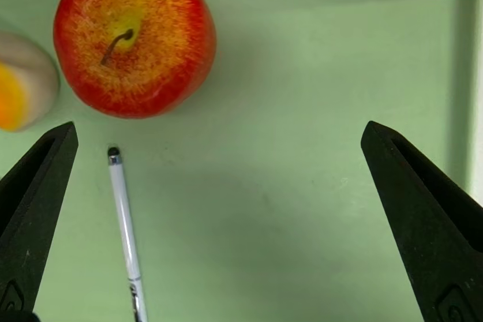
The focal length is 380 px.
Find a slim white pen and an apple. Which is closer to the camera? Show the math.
Slim white pen: at (115, 155), depth: about 24.0 cm
Apple: at (135, 33), depth: about 16.2 cm
Compare the depths: 16.2 < 24.0
Closer to the camera: apple
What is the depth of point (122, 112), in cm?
17.1
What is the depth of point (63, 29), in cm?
16.3
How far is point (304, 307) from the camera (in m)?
0.24
